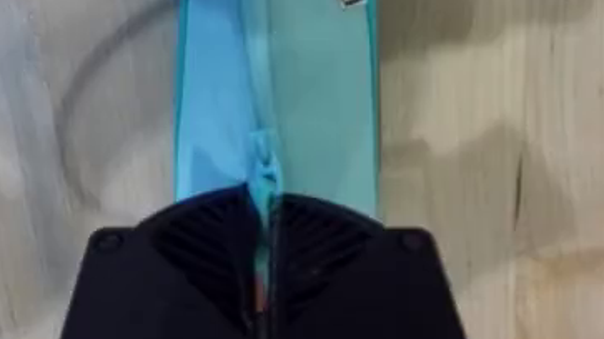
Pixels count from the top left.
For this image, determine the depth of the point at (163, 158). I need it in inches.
12.0in.
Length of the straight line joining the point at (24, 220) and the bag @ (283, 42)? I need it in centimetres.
19.4cm.
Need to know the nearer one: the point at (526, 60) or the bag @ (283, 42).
The bag @ (283, 42).
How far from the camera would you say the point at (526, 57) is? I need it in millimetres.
283mm.
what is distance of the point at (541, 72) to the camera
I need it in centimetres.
28.5cm.
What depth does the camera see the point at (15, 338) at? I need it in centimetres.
34.3cm.
